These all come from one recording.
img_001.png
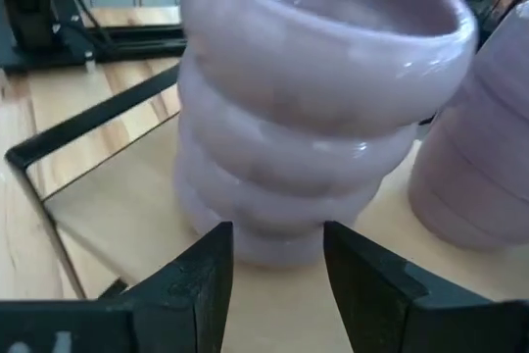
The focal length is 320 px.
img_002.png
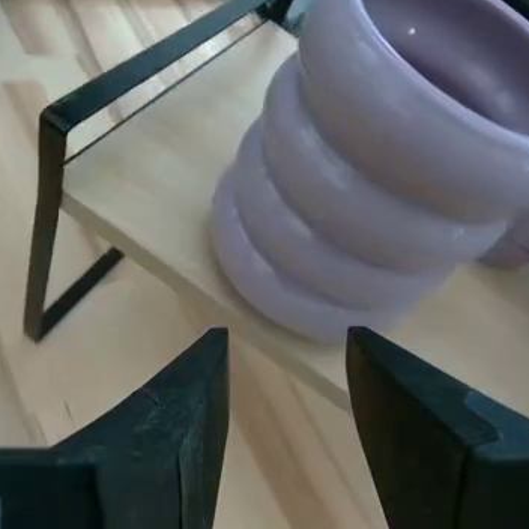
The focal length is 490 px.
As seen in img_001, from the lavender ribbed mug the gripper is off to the left.
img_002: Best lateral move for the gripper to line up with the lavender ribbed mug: right.
